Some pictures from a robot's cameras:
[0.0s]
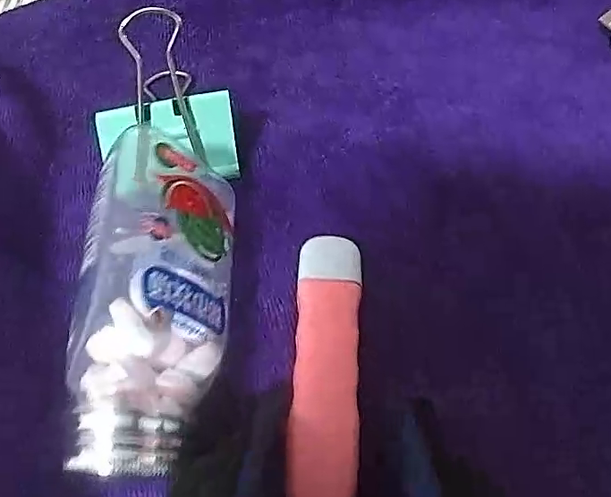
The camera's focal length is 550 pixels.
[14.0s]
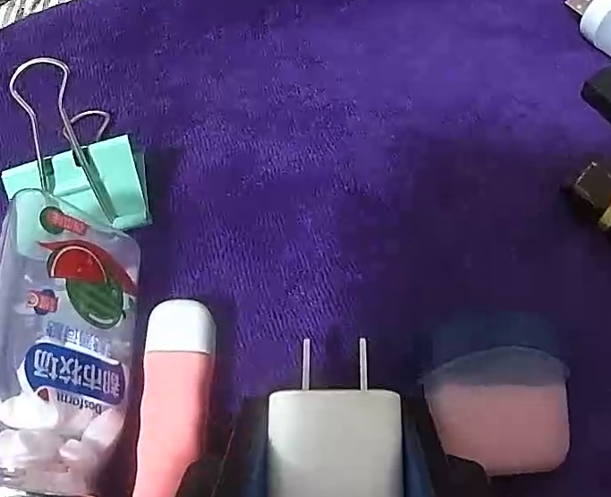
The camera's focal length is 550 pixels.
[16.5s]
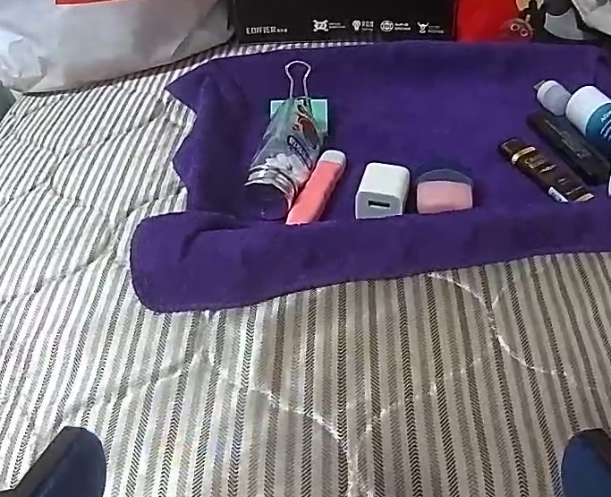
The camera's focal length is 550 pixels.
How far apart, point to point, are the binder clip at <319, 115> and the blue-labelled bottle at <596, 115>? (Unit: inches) Approx. 8.1 inches.
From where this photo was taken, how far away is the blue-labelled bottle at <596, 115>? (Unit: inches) Approx. 13.9 inches.
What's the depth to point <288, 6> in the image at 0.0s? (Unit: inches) Approx. 7.7 inches.
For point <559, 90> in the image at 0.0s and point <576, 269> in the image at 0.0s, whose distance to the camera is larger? Point <559, 90> in the image at 0.0s.
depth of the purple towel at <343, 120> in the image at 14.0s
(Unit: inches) Approx. 6.8 inches.
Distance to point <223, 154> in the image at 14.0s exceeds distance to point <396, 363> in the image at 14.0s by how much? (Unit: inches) Approx. 1.4 inches.
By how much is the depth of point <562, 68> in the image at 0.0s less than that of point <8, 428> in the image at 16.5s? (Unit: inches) 1.8 inches.
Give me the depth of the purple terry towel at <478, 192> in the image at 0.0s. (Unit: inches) Approx. 6.6 inches.
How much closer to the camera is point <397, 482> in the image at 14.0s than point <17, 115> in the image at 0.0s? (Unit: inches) 2.4 inches.
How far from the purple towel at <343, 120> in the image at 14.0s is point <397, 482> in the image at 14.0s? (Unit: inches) Approx. 4.5 inches.
